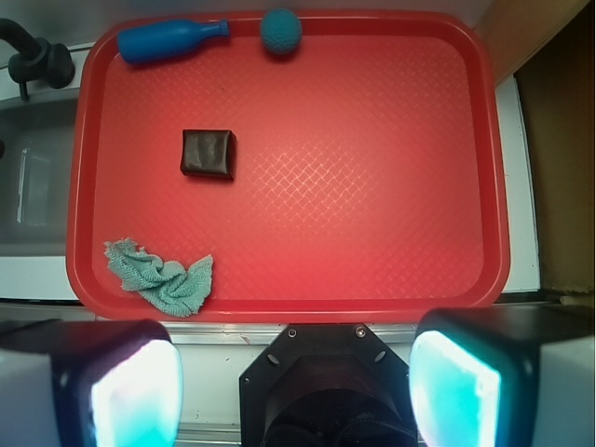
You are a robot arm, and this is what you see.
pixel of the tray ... (372,186)
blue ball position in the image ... (279,30)
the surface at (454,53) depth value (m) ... 0.323
